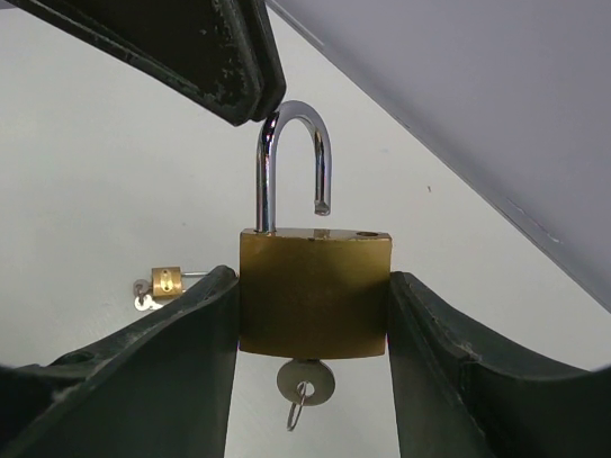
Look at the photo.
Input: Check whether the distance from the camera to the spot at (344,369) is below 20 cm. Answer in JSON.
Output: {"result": false}
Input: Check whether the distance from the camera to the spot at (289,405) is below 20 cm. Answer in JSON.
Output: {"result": false}
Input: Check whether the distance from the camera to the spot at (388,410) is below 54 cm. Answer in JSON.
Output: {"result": true}
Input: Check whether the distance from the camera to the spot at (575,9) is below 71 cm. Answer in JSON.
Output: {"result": true}
